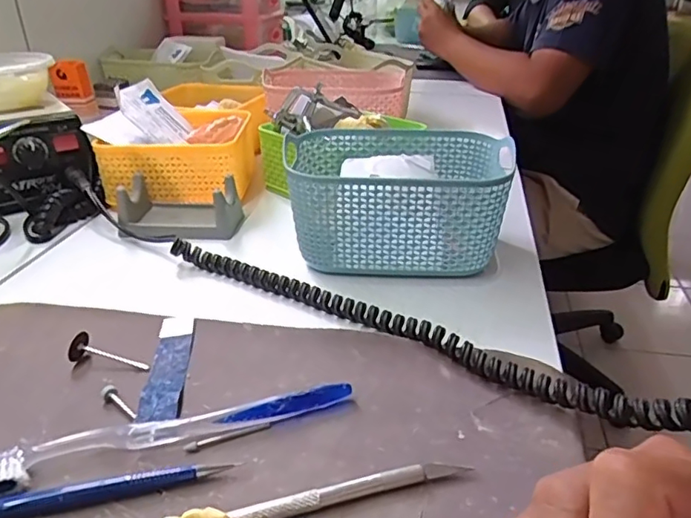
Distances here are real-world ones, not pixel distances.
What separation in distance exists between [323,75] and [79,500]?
2.005ft

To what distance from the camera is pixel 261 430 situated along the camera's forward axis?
28.5 centimetres

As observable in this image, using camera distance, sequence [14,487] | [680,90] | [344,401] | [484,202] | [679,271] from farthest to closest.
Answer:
[679,271] > [680,90] > [484,202] > [344,401] > [14,487]

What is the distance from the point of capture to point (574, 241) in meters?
1.146

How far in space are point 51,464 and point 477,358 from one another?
223mm

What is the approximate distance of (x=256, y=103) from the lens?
2.251ft

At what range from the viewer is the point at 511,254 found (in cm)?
45.4

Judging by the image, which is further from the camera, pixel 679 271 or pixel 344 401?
pixel 679 271

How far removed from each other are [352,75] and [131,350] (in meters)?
0.511

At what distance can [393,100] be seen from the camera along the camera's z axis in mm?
632

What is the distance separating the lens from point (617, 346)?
1568 mm

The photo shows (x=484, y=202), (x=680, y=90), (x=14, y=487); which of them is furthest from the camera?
(x=680, y=90)

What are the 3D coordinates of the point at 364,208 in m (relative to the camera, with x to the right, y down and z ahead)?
(0.014, -0.035, 0.386)

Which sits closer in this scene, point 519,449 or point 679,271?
point 519,449

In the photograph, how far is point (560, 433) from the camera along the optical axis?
0.279 metres

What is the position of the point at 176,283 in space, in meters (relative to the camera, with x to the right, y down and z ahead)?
(-0.128, 0.019, 0.428)

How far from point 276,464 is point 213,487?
3.0 centimetres

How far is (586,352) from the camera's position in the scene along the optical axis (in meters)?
1.572

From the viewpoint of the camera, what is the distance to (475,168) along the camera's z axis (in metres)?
0.471

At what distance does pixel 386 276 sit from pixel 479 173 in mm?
130

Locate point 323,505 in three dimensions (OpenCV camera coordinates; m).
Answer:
(-0.009, 0.106, 0.240)

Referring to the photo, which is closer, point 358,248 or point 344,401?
point 344,401

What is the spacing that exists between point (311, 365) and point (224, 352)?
0.056 meters
